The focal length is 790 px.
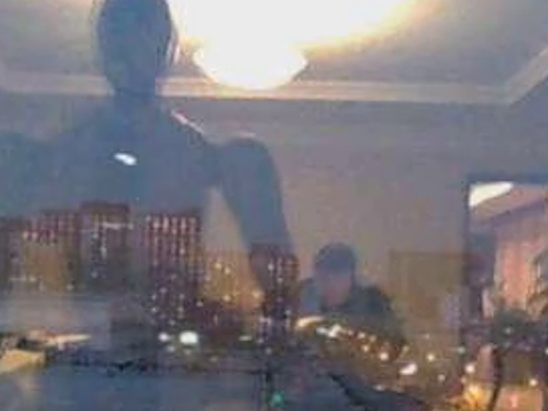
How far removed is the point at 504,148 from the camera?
1.822ft

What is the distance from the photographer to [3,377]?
0.513m

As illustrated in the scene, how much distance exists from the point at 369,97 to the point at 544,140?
12.6cm

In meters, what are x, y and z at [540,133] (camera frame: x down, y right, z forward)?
(-0.049, 0.186, 0.557)

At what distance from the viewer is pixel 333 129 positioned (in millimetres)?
549

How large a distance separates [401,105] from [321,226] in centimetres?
10.0

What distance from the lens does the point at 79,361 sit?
0.517 meters

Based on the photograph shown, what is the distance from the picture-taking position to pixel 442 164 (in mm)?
552

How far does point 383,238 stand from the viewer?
54.4cm

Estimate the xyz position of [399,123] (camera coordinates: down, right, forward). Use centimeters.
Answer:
(-5.5, 8.7, 55.2)

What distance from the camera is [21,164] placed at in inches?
20.98

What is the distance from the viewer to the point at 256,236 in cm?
53.6

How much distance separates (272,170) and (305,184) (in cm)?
2.4

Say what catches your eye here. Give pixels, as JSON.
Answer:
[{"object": "glass", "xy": [405, 214]}]

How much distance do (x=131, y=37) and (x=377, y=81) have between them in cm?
16.8
